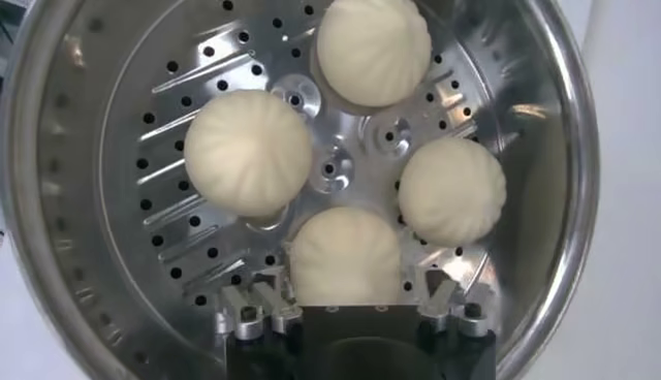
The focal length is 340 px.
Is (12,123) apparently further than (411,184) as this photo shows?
No

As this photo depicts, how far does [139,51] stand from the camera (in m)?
0.209

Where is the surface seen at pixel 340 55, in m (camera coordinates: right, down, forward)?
(0.004, -0.084, 0.203)

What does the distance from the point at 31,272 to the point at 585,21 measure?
0.638 meters

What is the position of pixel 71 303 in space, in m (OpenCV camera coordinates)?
(-0.109, 0.044, 0.140)

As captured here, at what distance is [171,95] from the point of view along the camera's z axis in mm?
215

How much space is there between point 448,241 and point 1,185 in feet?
0.760

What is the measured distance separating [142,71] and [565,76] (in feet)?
0.873

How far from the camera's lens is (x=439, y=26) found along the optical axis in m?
0.253

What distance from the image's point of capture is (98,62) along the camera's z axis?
0.605ft

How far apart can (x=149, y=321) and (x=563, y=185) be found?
0.886 feet

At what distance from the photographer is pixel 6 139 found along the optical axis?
0.437 ft

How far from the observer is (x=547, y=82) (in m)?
0.222

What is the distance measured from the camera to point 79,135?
7.05 inches

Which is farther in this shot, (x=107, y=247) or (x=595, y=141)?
(x=595, y=141)

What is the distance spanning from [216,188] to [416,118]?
0.151 m

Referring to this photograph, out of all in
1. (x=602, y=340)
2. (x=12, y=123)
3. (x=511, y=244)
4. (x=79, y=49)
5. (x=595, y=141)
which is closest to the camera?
(x=12, y=123)

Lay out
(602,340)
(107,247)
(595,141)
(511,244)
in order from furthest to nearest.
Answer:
(602,340)
(511,244)
(595,141)
(107,247)

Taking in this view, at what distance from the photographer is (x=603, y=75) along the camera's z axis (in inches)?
17.37

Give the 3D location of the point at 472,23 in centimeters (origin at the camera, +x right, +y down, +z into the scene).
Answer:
(10.0, -12.4, 24.2)

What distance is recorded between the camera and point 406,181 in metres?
0.234

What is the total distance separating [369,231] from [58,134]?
0.600 feet
